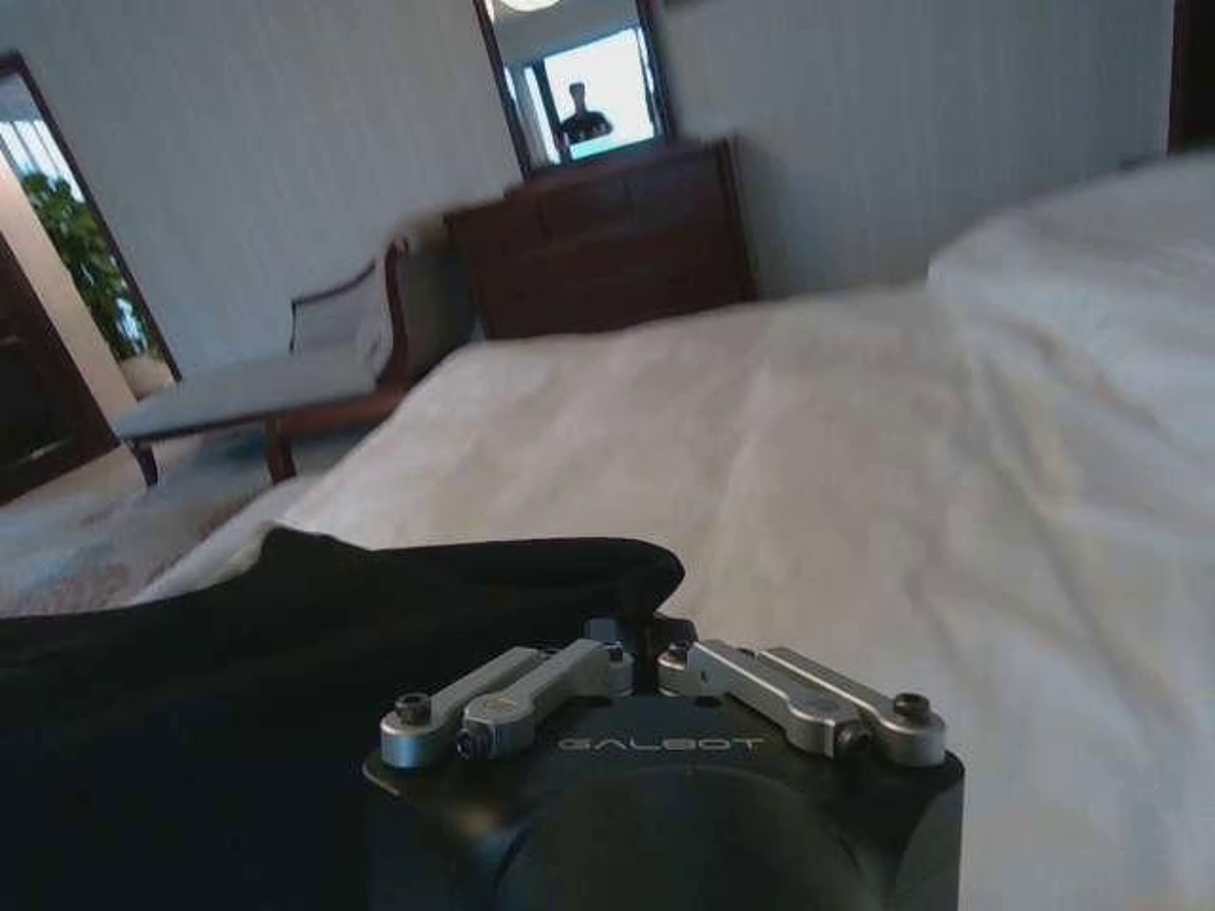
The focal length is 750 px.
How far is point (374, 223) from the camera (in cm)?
354.4
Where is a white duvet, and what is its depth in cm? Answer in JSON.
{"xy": [938, 484], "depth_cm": 67.0}
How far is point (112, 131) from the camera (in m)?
3.639
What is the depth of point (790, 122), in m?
2.987
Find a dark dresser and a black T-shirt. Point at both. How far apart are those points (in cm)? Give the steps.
Dark dresser: pixel (621, 241), depth: about 287.2 cm
Black T-shirt: pixel (589, 124), depth: about 312.5 cm
Gap across the image: about 58.7 cm
Depth gap = 312.5 - 287.2 = 25.3 cm
Straight-line distance = sqrt(gap across the image^2 + depth gap^2) = sqrt(58.7^2 + 25.3^2) = 63.9 cm
